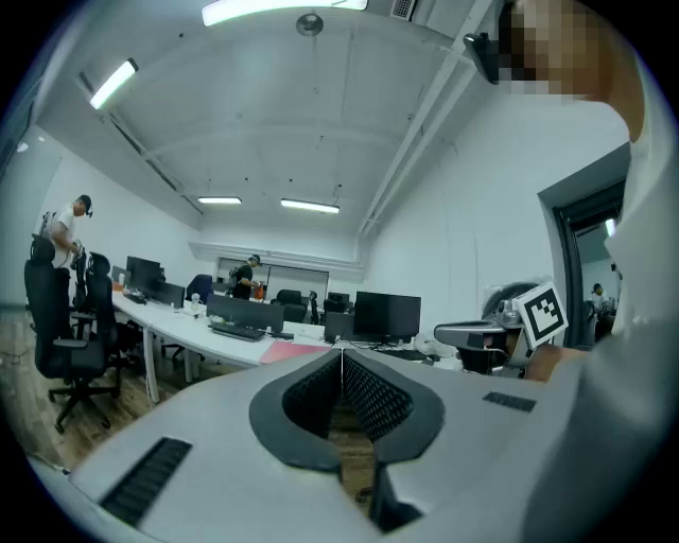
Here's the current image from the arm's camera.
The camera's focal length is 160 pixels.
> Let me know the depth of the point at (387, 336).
53.6 in
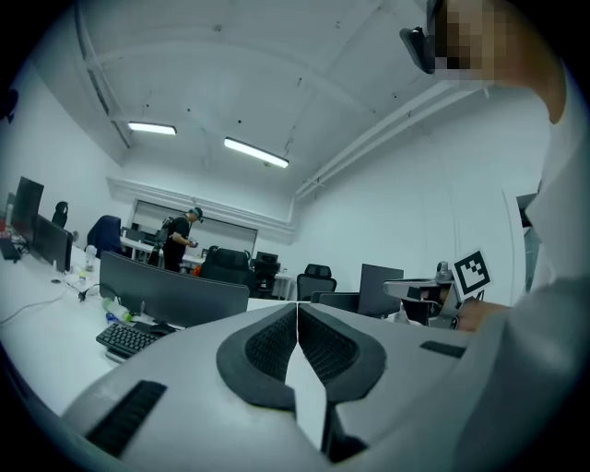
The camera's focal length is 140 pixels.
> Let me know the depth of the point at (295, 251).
145.7 in
